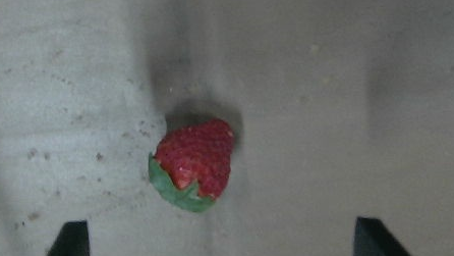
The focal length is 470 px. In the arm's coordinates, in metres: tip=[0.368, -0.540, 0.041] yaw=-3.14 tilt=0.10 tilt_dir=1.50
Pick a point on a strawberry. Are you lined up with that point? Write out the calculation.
Strawberry: at (189, 161)
Spot straight below the gripper: (217, 212)
Gap right in the picture ≈ -0.010 m
Gap up in the picture ≈ 0.021 m
Picture right, in the arm's axes = (cos(yaw), sin(yaw)) = (cos(-3.14), sin(-3.14)) = (-1.000, -0.002)
Picture up, in the arm's axes = (-sin(yaw), cos(yaw)) = (0.002, -1.000)
Move = gap right × picture right + gap up × picture up = -0.010 × (-1.000, -0.002) + 0.021 × (0.002, -1.000) = (0.010, -0.021) m
Target = tip + move = (0.368, -0.540) + (0.010, -0.021) = (0.378, -0.561) m
Length of the move = √(0.010² + (-0.021)²) = 0.023 m
Lined up (within 0.02 m)? 0.023 ≥ 0.02, so no
